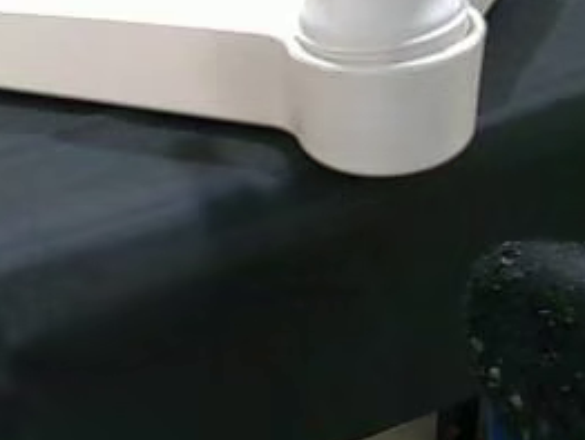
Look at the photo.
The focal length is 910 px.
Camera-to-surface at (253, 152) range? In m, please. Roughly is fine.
0.25 m
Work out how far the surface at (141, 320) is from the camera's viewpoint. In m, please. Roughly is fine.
0.23 m
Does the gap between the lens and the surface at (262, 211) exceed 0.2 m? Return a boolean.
True
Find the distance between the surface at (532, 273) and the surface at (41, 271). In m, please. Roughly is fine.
0.16 m
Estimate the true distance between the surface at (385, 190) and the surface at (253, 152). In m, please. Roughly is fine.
0.04 m
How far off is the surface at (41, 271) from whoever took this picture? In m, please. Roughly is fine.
0.23 m
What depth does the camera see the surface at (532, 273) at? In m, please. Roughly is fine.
0.10 m
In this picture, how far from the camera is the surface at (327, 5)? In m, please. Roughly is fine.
0.22 m
